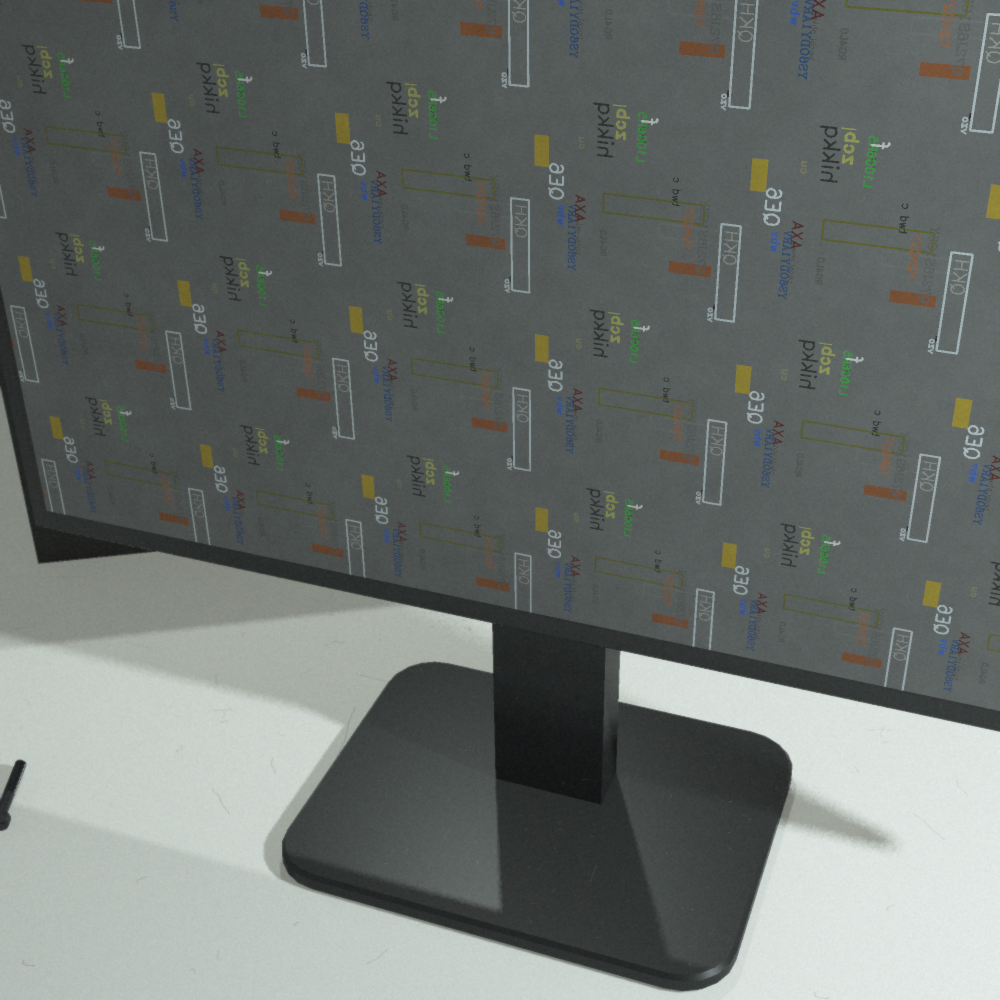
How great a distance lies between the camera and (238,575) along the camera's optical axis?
3.053 feet

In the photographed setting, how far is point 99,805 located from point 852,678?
0.38m

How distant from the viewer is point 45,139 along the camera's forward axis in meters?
0.65

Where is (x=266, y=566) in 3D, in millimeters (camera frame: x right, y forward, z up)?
(-111, 729, -32)

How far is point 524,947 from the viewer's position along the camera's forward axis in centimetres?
67.8

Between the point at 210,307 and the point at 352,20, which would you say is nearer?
the point at 352,20

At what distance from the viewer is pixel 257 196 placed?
623 mm

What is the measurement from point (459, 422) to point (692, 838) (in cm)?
23.5

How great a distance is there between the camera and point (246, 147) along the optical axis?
61.3 centimetres

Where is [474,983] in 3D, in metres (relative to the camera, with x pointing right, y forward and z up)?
(-0.011, 0.666, -0.210)

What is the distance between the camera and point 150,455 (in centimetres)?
71.8

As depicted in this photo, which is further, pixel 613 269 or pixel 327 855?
pixel 327 855

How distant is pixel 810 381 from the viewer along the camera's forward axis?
1.895 feet

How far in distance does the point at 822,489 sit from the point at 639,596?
3.92 inches

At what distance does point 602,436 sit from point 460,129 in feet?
0.45

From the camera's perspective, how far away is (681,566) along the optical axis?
642 millimetres

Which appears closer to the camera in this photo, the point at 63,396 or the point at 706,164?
the point at 706,164
